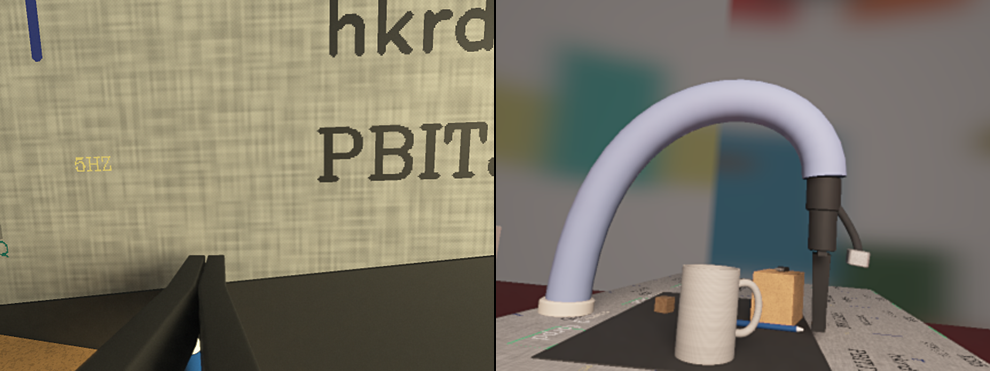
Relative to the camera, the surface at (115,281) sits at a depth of 12.5 cm.
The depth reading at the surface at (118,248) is 12.3 cm.
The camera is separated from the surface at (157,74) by 11.3 cm.
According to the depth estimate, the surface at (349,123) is 11.4 cm from the camera.
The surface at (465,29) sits 10.9 cm from the camera.
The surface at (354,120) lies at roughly 11.4 cm from the camera.
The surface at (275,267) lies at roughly 12.2 cm from the camera.
